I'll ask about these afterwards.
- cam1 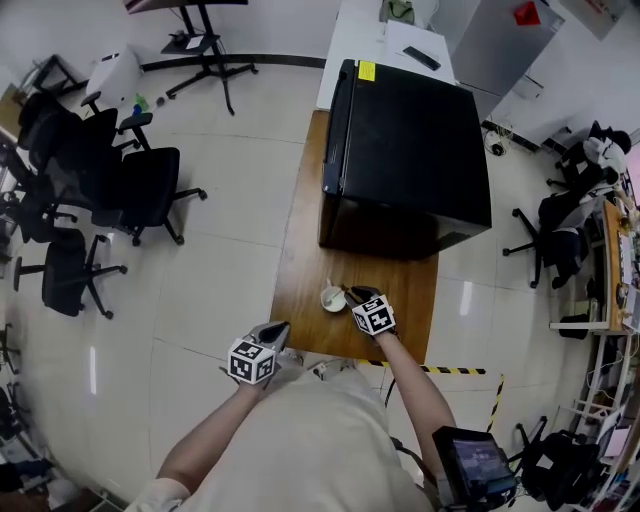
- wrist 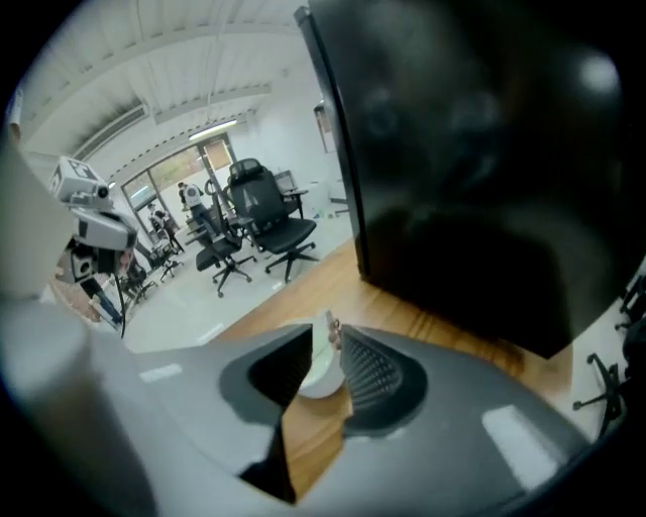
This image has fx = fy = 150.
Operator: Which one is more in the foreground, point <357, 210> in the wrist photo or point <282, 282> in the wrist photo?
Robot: Point <357, 210> in the wrist photo
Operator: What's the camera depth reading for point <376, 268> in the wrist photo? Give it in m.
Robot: 0.28 m
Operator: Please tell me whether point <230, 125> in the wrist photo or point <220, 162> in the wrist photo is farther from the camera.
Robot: Point <220, 162> in the wrist photo
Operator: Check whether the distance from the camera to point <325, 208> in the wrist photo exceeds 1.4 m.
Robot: Yes
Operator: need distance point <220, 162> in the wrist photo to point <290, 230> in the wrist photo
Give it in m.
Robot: 4.53 m
